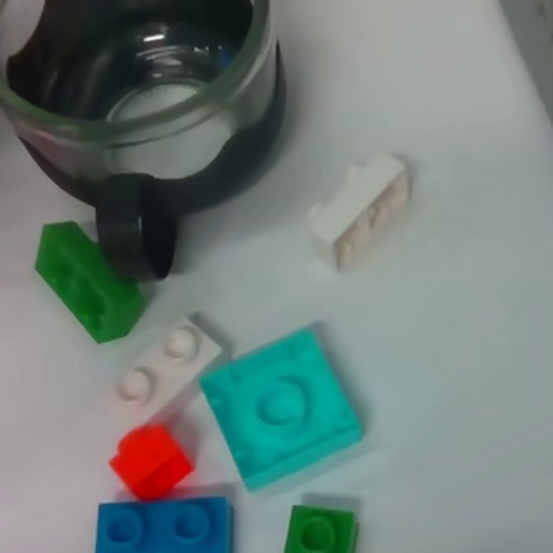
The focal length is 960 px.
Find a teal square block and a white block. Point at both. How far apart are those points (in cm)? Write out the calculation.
Teal square block: pixel (286, 415), depth: about 24.2 cm
White block: pixel (370, 198), depth: about 26.0 cm
Gap across the image: about 6.2 cm
Depth gap = 26.0 - 24.2 = 1.8 cm
Distance = sqrt(gap across the image^2 + depth gap^2) = sqrt(6.2^2 + 1.8^2) = 6.5 cm
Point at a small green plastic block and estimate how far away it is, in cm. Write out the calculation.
Pixel: (105, 301)
Edges: (41, 235), (131, 328)
Apparent span = sqrt((131 - 41)^2 + (328 - 235)^2) = 129 px
Real span: about 3.4 cm
Distance from the camera = focal length * real span / apparent span = 960 * 3.4 / 129 = 25.3 cm
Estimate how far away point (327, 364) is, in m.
0.246
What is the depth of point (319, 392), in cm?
24.4
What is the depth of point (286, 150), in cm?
28.5
